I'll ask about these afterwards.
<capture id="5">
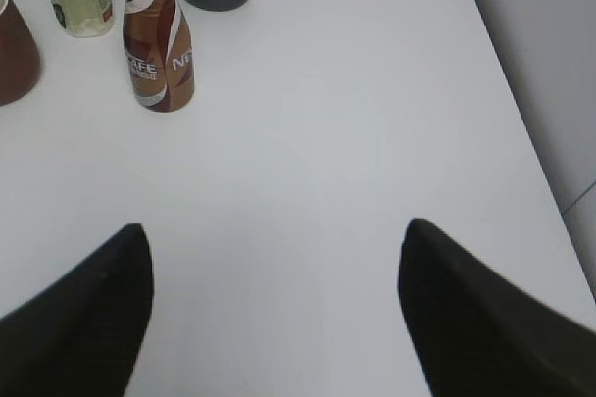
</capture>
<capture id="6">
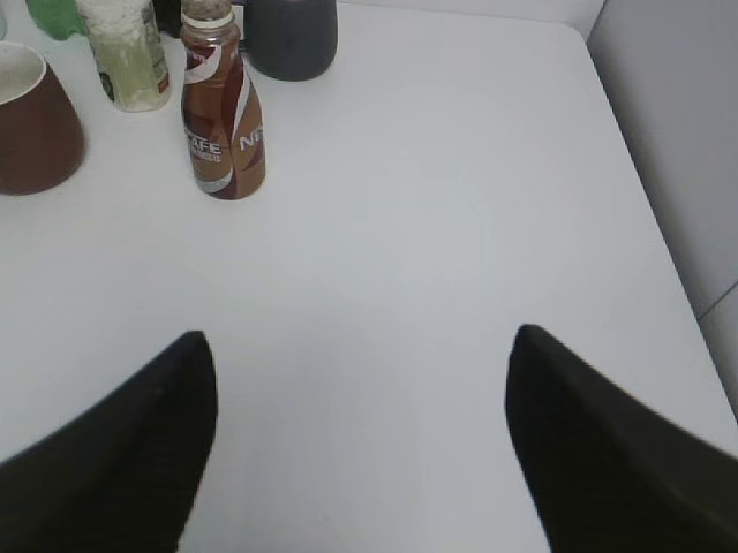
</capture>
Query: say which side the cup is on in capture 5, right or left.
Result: left
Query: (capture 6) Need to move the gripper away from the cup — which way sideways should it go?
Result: right
